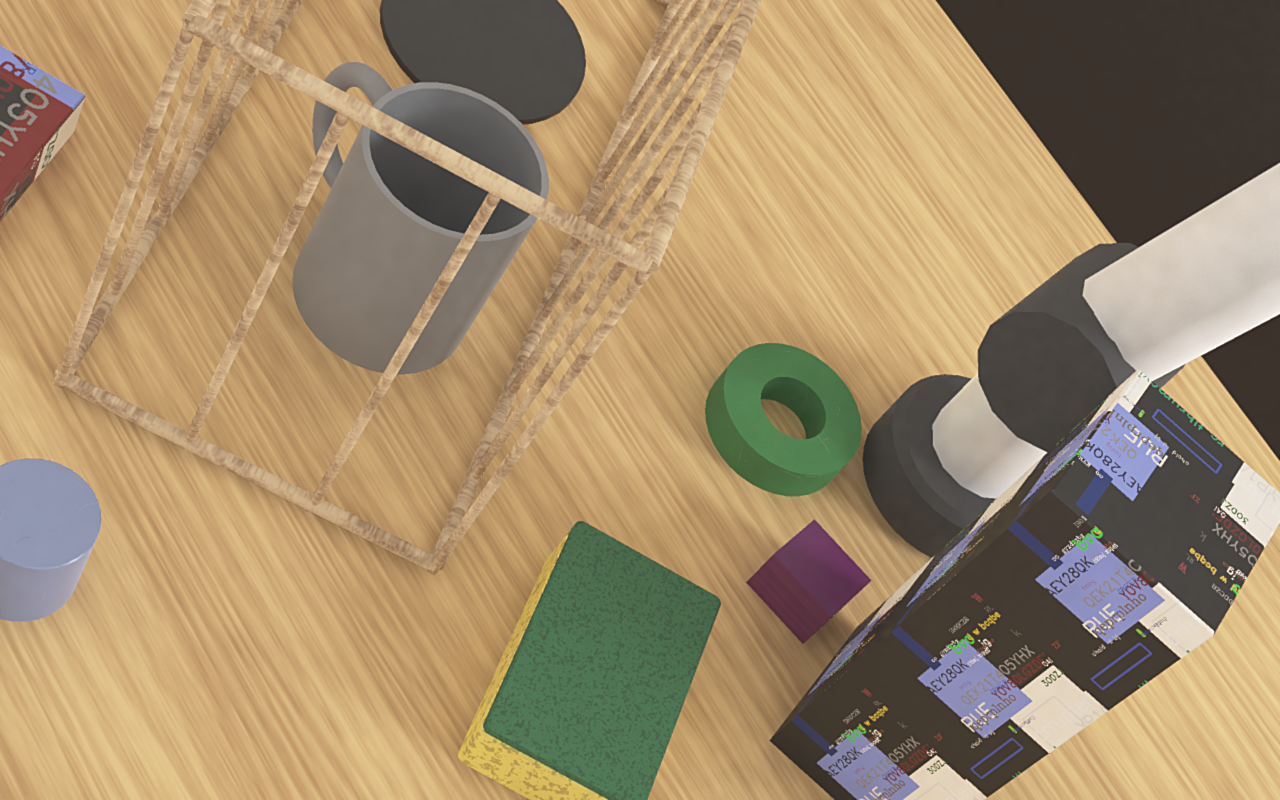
The actual distance between the roll of tape near [765, 443] and the block near [808, 581] is close to 70mm.
Between the mug near [392, 248] and the box near [1040, 610], the distance is 277mm.
The estimated width of the block near [808, 581] is 39mm.
In reality, the roll of tape near [765, 443] is 66mm wide.
The block near [808, 581] has a depth from the camera of 859mm.
The box near [1040, 610] lies at roughly 718mm from the camera.
The distance between the lens and the roll of tape near [765, 443] is 899mm.
